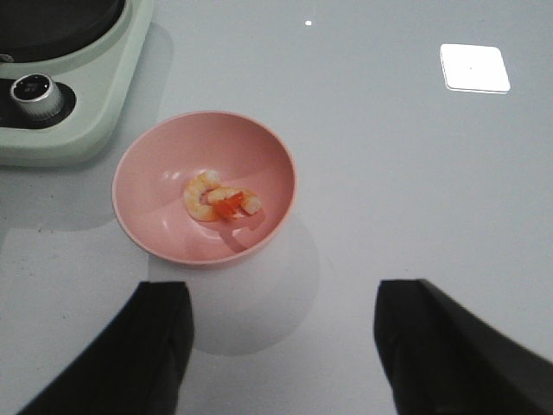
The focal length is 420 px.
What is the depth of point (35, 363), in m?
0.300
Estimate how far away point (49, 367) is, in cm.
29.9
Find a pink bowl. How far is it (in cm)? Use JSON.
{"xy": [227, 143], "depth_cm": 35.8}
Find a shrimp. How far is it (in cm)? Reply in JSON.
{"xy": [208, 181], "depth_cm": 35.6}
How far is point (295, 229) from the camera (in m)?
0.359
